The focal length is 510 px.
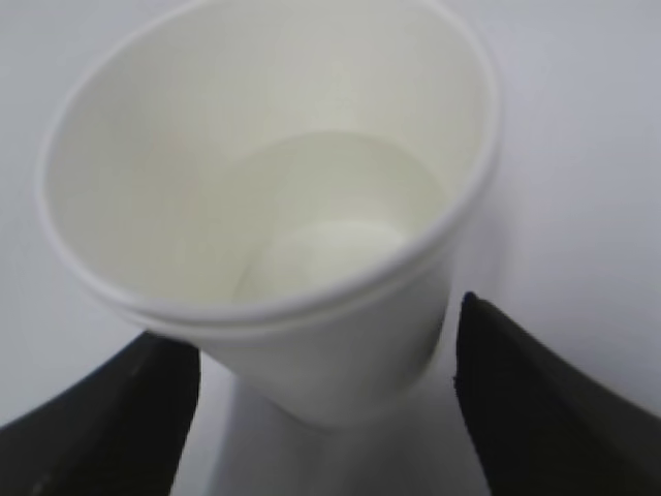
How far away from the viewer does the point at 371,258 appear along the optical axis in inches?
6.14

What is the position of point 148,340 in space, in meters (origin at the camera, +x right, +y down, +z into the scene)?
(-0.036, 0.022, 0.100)

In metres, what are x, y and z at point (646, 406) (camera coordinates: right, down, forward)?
(0.079, 0.045, 0.129)

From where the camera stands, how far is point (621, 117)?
18.5cm

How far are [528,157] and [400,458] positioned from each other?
111 millimetres

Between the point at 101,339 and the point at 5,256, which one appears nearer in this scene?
the point at 101,339

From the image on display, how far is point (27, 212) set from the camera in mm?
212

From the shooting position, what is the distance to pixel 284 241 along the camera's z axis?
165mm

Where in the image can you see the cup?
(269, 207)

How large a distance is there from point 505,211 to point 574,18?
0.364 feet

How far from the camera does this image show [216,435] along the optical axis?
144mm

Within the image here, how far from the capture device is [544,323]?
0.478 ft

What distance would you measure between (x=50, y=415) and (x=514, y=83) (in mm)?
194

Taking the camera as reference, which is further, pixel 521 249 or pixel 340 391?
pixel 521 249

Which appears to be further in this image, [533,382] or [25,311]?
[25,311]

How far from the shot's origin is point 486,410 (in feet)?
0.35

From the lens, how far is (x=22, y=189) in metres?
0.22

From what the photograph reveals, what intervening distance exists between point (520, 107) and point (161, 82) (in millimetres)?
141
